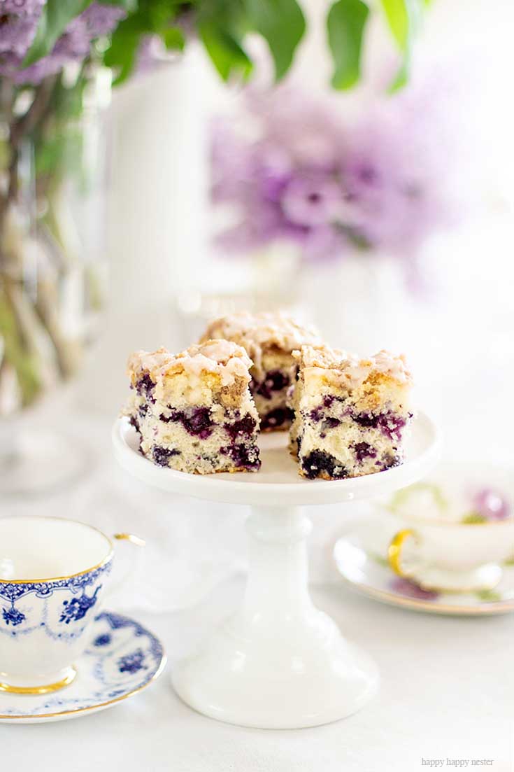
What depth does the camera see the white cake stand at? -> 0.948m
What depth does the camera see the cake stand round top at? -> 0.921m
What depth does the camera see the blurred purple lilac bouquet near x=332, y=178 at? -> 1.403m
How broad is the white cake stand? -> 0.194m
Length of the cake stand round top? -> 0.188m
